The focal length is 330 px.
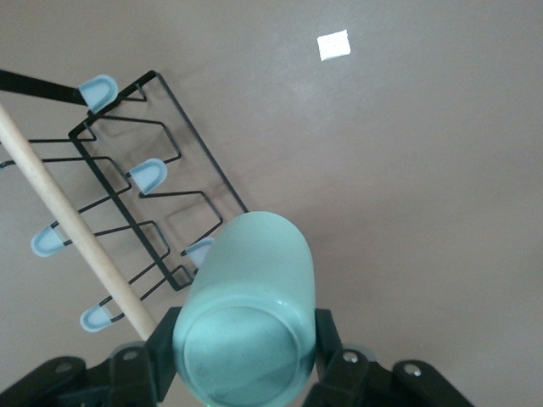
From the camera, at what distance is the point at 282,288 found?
12.3 centimetres

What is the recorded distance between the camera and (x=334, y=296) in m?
0.399

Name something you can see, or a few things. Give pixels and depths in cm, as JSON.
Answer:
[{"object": "cup", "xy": [247, 326], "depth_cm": 11.8}]

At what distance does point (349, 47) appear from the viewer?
344 millimetres

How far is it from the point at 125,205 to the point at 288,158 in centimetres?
20.9

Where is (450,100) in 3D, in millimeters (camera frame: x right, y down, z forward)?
(186, -110, 344)

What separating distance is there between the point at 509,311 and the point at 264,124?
0.358 m

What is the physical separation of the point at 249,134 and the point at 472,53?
0.246 metres

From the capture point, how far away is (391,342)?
0.402 metres

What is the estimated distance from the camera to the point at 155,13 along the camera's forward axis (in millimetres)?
357

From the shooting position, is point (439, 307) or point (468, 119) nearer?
point (468, 119)

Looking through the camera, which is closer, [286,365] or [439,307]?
[286,365]

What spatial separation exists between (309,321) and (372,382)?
29 millimetres

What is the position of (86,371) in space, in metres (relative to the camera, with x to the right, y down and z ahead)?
(-0.064, 0.057, 0.111)

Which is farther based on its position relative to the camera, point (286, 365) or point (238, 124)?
point (238, 124)

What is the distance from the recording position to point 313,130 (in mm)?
364

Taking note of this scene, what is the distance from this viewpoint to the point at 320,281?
0.397 meters

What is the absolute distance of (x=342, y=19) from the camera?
0.340 metres
